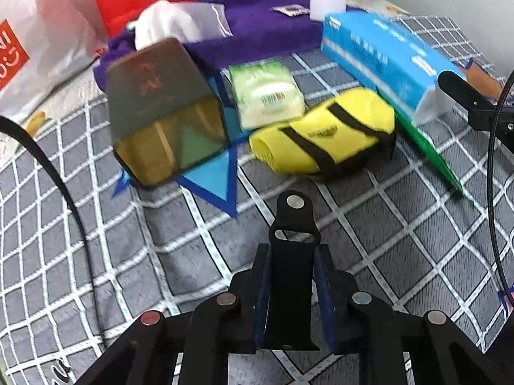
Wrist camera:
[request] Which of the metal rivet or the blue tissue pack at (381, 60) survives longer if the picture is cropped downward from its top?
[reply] the metal rivet
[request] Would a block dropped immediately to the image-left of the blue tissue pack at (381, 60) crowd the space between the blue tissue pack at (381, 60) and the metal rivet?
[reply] yes
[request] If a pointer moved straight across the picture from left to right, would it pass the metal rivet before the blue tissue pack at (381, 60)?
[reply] yes
